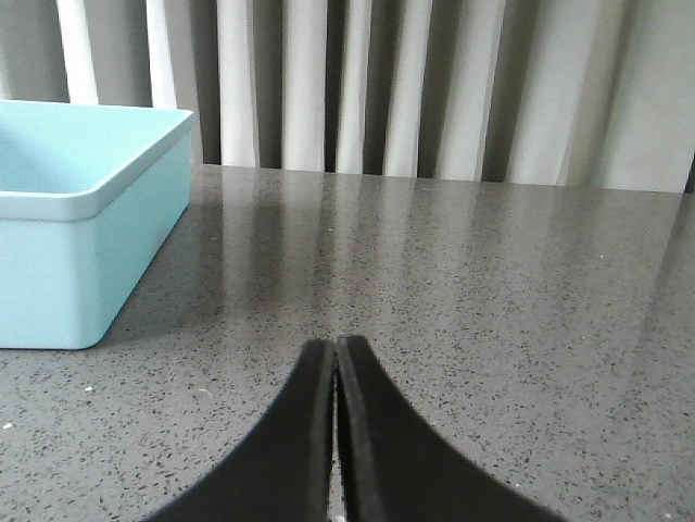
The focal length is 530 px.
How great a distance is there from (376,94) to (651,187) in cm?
41.8

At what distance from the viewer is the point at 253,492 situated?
6.3 centimetres

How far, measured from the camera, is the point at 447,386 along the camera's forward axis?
32.5 centimetres

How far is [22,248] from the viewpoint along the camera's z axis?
304 millimetres

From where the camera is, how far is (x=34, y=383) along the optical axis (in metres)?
0.310

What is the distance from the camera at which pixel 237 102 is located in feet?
2.460

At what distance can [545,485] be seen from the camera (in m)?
0.259

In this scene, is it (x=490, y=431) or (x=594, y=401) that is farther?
(x=594, y=401)

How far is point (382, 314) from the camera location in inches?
15.88

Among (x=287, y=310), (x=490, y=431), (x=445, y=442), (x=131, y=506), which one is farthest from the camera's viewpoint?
(x=287, y=310)

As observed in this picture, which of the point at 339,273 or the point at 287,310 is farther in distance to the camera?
the point at 339,273

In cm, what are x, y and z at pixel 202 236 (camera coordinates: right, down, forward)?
(-14.5, 0.0, 53.1)

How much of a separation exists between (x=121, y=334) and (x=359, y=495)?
332 millimetres

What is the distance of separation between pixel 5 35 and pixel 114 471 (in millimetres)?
664

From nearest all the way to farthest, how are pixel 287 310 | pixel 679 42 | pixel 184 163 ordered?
pixel 287 310
pixel 184 163
pixel 679 42

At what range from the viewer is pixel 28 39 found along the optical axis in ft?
2.360

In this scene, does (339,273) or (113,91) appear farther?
(113,91)

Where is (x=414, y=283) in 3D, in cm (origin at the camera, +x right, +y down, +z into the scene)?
(5.7, 4.0, 45.7)

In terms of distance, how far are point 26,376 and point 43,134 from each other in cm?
34.3

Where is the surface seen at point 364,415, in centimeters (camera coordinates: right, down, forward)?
(0.2, 2.7, 8.0)

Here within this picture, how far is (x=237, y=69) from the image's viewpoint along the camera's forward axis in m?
0.733

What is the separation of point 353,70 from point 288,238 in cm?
30.9

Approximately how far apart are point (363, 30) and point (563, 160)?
13.18 inches
